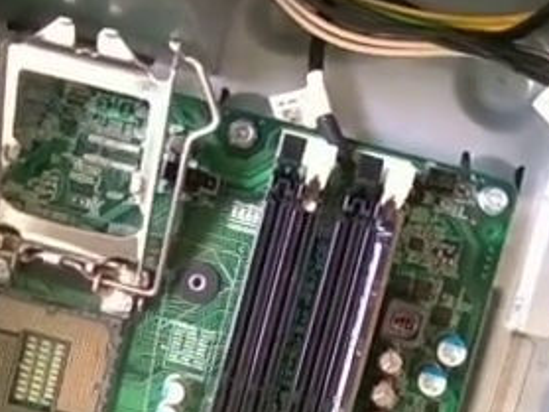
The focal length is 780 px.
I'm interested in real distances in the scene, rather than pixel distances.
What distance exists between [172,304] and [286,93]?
0.07 metres

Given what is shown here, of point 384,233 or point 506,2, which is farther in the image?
point 506,2

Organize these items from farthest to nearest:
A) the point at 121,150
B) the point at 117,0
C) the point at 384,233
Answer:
the point at 121,150
the point at 384,233
the point at 117,0

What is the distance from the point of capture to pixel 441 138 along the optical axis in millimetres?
231

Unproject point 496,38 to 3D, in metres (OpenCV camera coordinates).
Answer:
(0.061, -0.046, 0.221)

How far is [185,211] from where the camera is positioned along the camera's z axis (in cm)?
22.1

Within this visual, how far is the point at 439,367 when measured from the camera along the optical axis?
0.701ft

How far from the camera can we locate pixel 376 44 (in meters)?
0.22

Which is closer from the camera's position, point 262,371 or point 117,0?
point 117,0

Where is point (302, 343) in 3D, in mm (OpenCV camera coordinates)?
(8, 38, 214)

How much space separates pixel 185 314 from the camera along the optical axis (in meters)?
0.22

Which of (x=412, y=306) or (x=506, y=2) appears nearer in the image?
(x=412, y=306)

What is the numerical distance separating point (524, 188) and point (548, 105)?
3.7 centimetres

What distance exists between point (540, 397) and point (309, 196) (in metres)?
0.10

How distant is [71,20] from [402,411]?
0.14 m

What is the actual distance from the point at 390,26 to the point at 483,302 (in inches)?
3.18

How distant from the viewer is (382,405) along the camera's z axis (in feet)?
0.68

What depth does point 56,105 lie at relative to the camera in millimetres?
223

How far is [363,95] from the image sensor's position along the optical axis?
232 millimetres

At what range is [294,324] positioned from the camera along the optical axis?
216 millimetres

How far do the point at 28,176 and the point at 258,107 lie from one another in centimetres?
6.9

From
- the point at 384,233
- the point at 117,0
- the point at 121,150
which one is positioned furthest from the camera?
the point at 121,150

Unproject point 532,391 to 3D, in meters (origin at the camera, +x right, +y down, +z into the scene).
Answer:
(0.078, 0.056, 0.231)
